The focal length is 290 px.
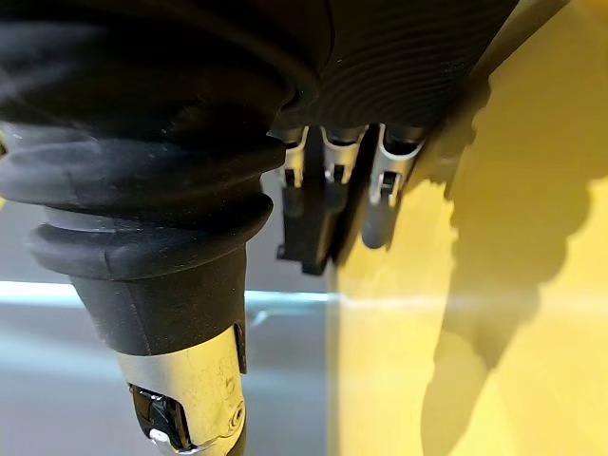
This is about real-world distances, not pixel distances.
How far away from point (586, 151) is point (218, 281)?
0.091 m

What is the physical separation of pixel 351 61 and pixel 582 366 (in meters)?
0.091

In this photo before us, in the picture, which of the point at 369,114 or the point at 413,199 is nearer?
the point at 369,114

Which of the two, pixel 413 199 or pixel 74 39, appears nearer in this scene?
pixel 74 39

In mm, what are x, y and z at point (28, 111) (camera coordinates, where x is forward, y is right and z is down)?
(43, -41, -20)

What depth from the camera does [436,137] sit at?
0.398 feet

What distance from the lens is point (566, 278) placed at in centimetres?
6.8

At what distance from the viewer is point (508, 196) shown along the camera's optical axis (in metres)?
0.088

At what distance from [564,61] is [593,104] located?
1.6 cm

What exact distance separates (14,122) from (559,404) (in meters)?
0.126

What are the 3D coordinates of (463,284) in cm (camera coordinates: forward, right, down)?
(11.0, 6.4, 1.7)

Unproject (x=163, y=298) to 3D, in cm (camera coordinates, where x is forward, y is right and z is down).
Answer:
(6.4, -3.0, 1.3)

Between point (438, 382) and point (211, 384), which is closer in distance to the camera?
point (211, 384)

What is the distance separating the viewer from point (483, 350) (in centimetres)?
9.8

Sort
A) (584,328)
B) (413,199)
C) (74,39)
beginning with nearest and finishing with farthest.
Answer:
(74,39)
(584,328)
(413,199)

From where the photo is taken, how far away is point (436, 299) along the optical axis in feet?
0.422

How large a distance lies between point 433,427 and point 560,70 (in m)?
0.139

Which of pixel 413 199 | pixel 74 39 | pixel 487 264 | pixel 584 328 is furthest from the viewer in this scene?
pixel 413 199

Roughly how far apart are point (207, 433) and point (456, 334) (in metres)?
0.097

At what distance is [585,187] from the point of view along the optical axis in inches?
2.54

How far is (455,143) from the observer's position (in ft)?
0.364

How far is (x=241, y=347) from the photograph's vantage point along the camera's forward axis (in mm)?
88

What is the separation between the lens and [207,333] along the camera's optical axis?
0.242ft
